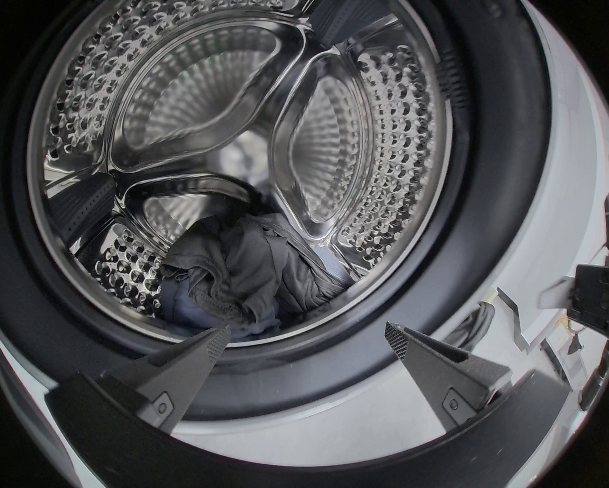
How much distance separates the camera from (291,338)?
6.33 inches

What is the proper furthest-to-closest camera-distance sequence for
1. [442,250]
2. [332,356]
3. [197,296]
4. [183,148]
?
[183,148], [197,296], [332,356], [442,250]

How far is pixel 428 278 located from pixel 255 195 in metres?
0.28

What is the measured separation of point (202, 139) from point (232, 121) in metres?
0.05

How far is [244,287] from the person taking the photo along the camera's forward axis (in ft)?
0.58

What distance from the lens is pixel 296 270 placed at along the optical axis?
239 millimetres

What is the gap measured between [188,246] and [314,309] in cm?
17.6

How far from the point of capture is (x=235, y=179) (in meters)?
0.26

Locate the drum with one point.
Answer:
(324,146)

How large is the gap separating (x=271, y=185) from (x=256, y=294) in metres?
0.19

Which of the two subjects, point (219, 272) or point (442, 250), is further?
point (219, 272)

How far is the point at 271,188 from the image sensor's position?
283 mm

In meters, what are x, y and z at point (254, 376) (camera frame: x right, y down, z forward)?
(-0.047, 0.126, 0.125)

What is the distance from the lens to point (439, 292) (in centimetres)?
11.1

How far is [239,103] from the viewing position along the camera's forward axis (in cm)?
18.7

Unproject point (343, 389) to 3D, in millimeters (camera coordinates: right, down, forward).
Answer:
(35, 130, 113)

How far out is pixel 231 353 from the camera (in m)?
0.14

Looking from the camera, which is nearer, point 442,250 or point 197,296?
point 442,250

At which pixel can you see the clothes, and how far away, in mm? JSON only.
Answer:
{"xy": [254, 274], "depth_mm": 184}
